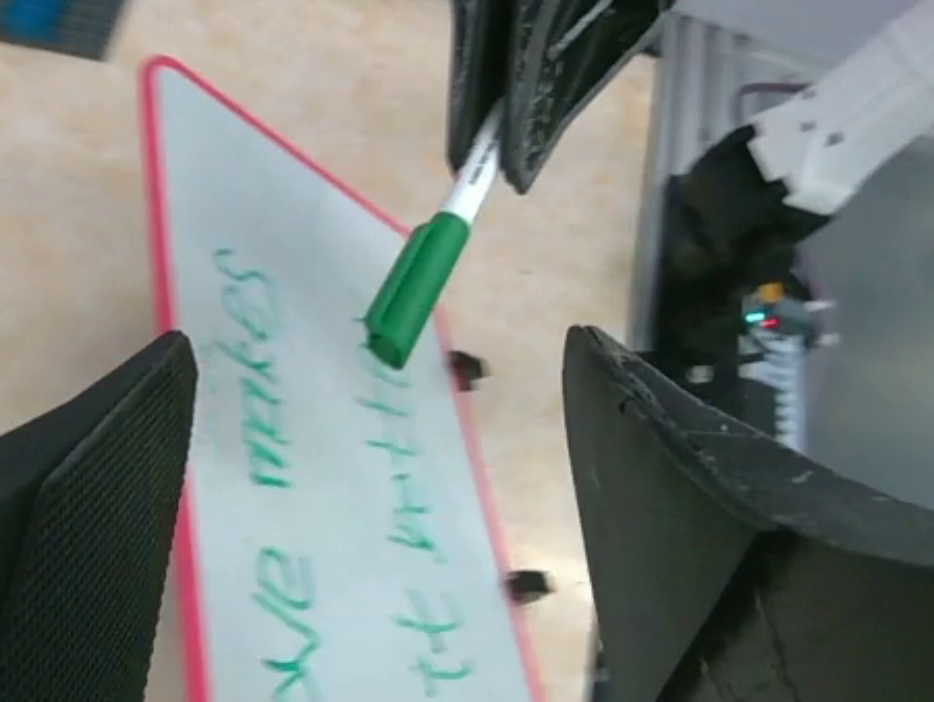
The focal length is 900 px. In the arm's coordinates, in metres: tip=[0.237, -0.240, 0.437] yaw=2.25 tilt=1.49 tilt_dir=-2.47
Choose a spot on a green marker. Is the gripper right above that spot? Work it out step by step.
Green marker: at (399, 314)
Where the gripper would land: (291, 640)
Gap right in the picture: about 0.013 m
Gap up in the picture: about 0.040 m
Picture right, in the arm's axes = (cos(yaw), sin(yaw)) = (cos(2.25), sin(2.25)) = (-0.628, 0.778)
Picture up, in the arm's axes = (-sin(yaw), cos(yaw)) = (-0.778, -0.628)
Move = gap right * picture right + gap up * picture up = 0.013 * (-0.628, 0.778) + 0.040 * (-0.778, -0.628) = (-0.039, -0.015) m
New position = tip + move = (0.237, -0.240) + (-0.039, -0.015) = (0.198, -0.255) m
Length of the move = sqrt((-0.039)^2 + (-0.015)^2) = 0.042 m
Lined up (within 0.02 m)? 0.042 >= 0.02, so no
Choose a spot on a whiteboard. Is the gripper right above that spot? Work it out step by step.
Whiteboard: at (349, 622)
Where the gripper would land: (291, 640)
Gap right in the picture: about 0.026 m
Gap up in the picture: about 0.016 m
Picture right, in the arm's axes = (cos(yaw), sin(yaw)) = (cos(2.25), sin(2.25)) = (-0.628, 0.778)
Picture up, in the arm's axes = (-sin(yaw), cos(yaw)) = (-0.778, -0.628)
Move = gap right * picture right + gap up * picture up = 0.026 * (-0.628, 0.778) + 0.016 * (-0.778, -0.628) = (-0.029, 0.010) m
New position = tip + move = (0.237, -0.240) + (-0.029, 0.010) = (0.208, -0.230) m
Length of the move = sqrt((-0.029)^2 + 0.010^2) = 0.031 m
Lined up (within 0.02 m)? 0.031 >= 0.02, so no
